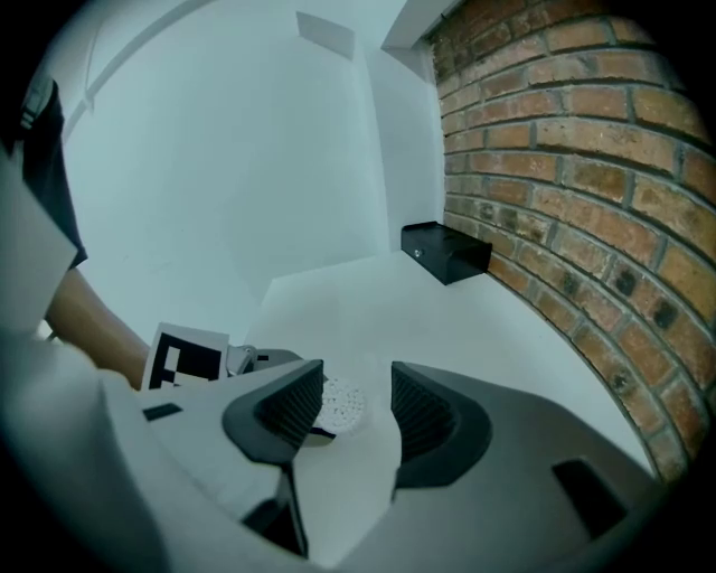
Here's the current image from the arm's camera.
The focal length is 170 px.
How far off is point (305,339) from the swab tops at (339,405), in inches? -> 7 inches or so.
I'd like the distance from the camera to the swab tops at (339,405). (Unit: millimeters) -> Depth: 140 millimeters.
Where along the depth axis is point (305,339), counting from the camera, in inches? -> Around 12 inches.
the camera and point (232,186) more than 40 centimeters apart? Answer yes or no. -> Yes.
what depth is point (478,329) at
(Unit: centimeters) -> Looks like 26 centimeters.
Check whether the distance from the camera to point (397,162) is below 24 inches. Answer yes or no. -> Yes.
